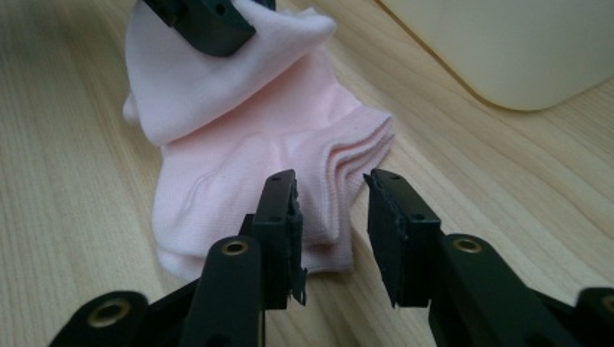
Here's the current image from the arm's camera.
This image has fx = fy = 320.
Compute the depth of the point at (x=188, y=106) in camera coordinates.
(A) 113 millimeters
(B) 534 millimeters
(C) 245 millimeters
(D) 1161 millimeters

A

Can you tell how far the point at (x=161, y=194) is from the camera?
(A) 147 millimeters
(B) 208 millimeters
(C) 104 millimeters
(D) 74 millimeters

C

Estimate the distance that separates the point at (x=377, y=166) and the point at (x=552, y=275).
(A) 71 millimeters
(B) 36 millimeters

A

So how far away from us is the point at (x=148, y=127) in this picture?
(A) 117 millimeters
(B) 180 millimeters
(C) 76 millimeters
(D) 277 millimeters

A

How far away from the viewer does the point at (x=377, y=166) sit?
(A) 57 millimeters
(B) 12 millimeters
(C) 126 millimeters
(D) 26 millimeters

C

From this vantage point, how far off is the point at (x=552, y=275)?
(A) 109 millimeters
(B) 62 millimeters
(C) 191 millimeters
(D) 335 millimeters

A

The point at (x=123, y=207) is how far from the point at (x=341, y=116)?
(A) 44 millimeters
(B) 94 millimeters
(C) 200 millimeters

B

Say the depth of the point at (x=341, y=116).
(A) 119 millimeters
(B) 254 millimeters

A

